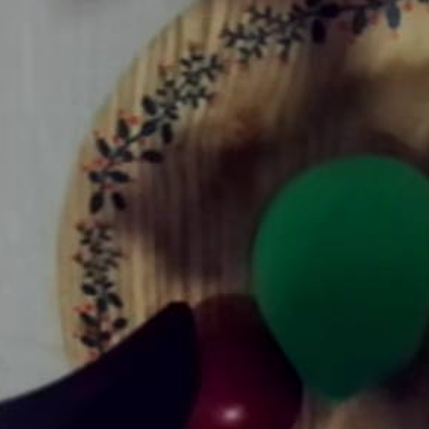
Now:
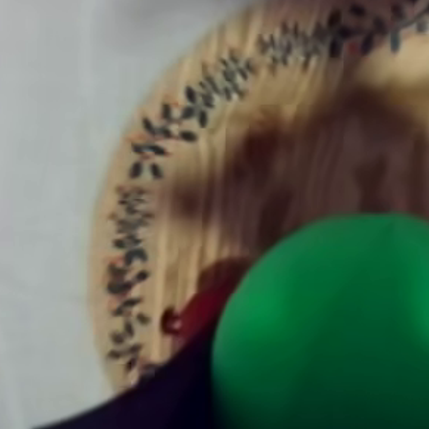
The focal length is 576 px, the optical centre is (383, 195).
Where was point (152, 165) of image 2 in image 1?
[114, 195]
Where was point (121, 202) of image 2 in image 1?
[84, 241]
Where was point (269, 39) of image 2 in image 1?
[236, 28]
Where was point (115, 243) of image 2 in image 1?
[84, 289]
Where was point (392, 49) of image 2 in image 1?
[391, 25]
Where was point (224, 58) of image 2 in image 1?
[185, 57]
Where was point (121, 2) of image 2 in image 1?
[61, 5]
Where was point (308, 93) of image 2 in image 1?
[292, 88]
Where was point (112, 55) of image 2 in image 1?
[58, 68]
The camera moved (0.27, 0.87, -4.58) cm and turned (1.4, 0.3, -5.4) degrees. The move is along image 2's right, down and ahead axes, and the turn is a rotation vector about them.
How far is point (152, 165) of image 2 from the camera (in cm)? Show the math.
Same point in image 1: (114, 195)
Lens distortion: too large to triangulate
Estimated depth ~ 24.1 cm
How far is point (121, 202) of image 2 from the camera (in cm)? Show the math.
Same point in image 1: (84, 241)
Lens distortion: too large to triangulate
Estimated depth ~ 24.5 cm
